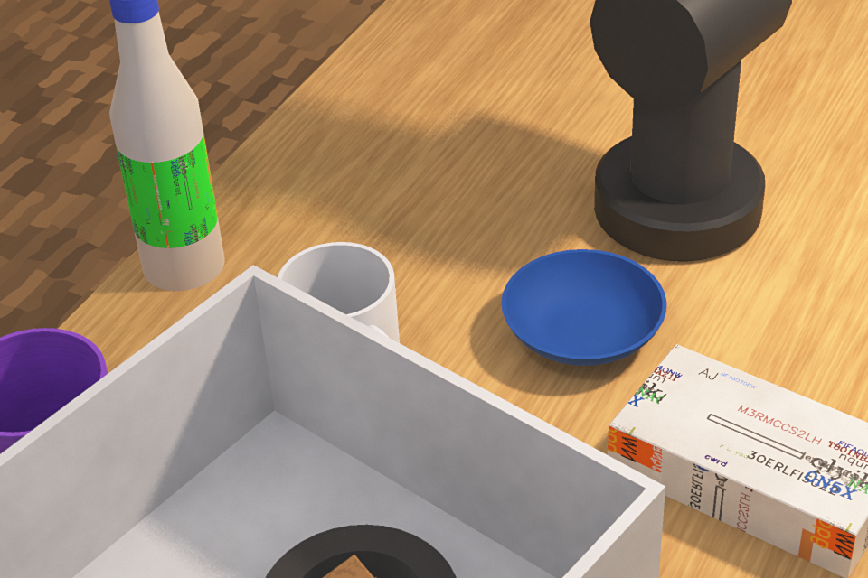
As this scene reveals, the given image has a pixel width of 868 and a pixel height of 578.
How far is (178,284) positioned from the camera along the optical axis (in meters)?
1.166

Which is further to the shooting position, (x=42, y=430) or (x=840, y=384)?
(x=840, y=384)

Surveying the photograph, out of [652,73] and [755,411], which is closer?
[755,411]

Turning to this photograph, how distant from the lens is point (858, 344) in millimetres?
1098

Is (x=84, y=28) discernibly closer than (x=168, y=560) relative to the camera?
No

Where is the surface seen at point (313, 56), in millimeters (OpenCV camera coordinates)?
(-196, -379, 2656)

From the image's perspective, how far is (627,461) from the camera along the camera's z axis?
1007 millimetres

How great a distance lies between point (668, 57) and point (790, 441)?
265mm

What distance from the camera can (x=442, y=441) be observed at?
0.957 metres

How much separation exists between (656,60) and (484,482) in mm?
313

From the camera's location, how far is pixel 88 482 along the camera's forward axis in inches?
37.35

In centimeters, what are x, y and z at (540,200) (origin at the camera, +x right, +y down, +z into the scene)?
(8.0, -6.6, 123.0)

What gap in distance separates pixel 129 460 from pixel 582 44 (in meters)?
0.604

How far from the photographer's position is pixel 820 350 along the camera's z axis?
1.095 meters

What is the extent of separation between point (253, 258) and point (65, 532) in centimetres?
30.5

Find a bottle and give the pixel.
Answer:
(163, 155)

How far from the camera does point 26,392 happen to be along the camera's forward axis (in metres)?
1.012

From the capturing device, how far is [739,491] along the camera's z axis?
961mm
